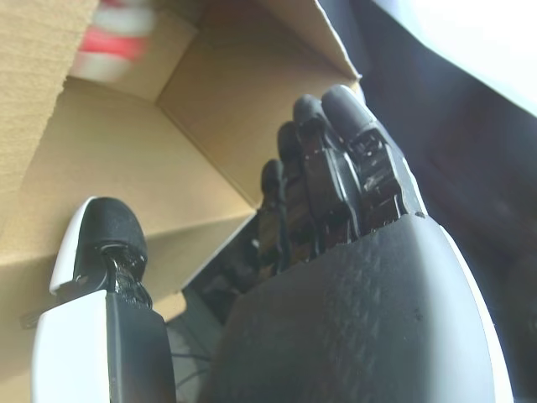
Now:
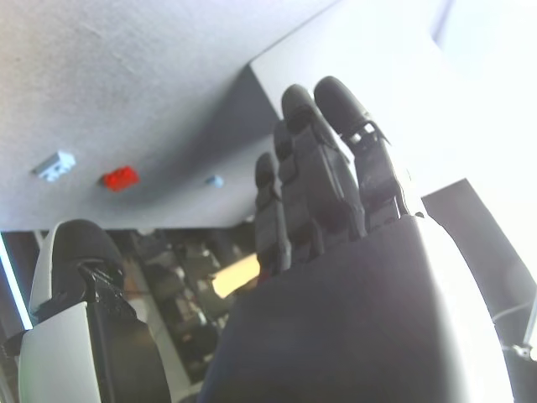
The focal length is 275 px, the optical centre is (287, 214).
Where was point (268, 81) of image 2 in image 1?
out of view
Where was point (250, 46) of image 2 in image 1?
out of view
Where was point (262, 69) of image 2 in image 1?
out of view
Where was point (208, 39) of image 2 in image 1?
out of view
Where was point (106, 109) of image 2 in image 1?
out of view
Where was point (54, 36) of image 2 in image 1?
out of view
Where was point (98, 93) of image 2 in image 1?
out of view
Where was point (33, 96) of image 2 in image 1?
out of view
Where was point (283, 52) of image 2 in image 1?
out of view
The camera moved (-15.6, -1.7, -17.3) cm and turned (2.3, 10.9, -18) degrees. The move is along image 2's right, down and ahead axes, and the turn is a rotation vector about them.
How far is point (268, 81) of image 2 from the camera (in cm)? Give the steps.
Match in image 1: out of view, so can't triangulate
Depth by eye ≈ 26.1 cm
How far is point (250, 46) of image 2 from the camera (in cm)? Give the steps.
Match in image 1: out of view, so can't triangulate
Depth by eye ≈ 25.1 cm
